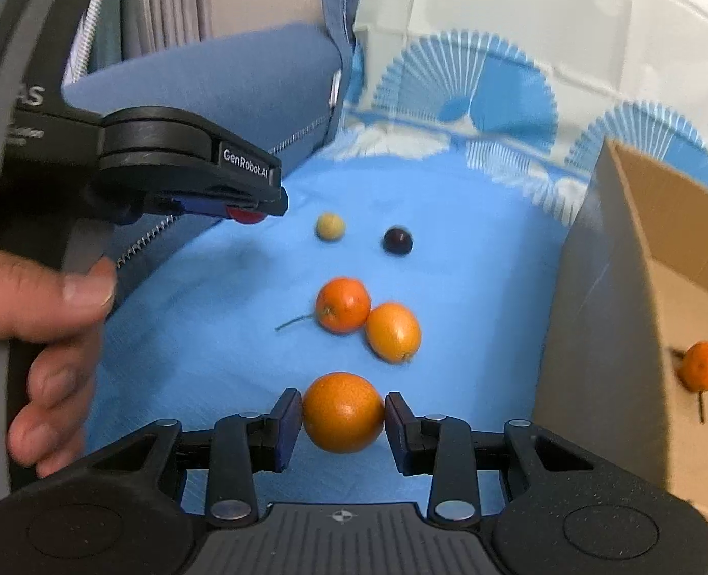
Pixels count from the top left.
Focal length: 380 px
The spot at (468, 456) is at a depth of 7 centimetres.
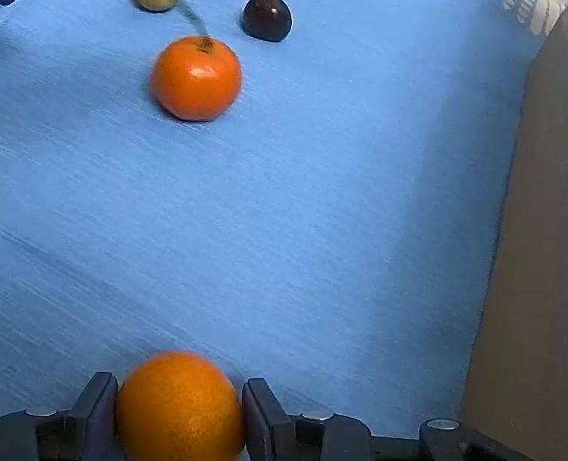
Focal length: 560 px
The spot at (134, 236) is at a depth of 20 centimetres.
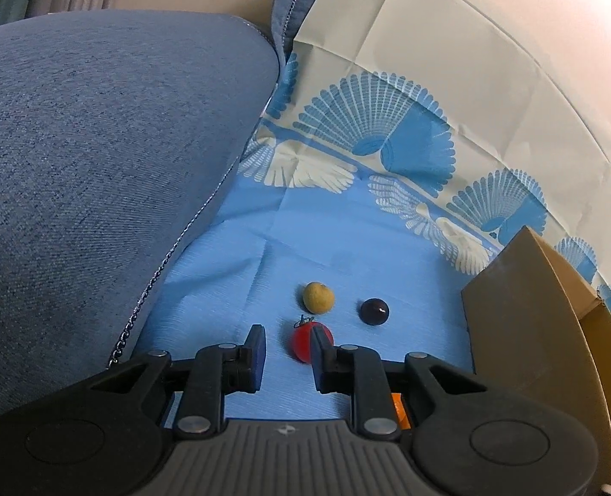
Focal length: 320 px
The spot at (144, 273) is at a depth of 15 centimetres.
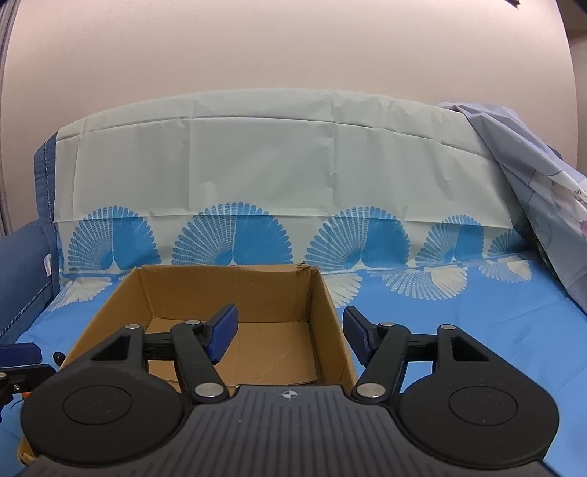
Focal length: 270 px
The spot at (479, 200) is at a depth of 65 centimetres.
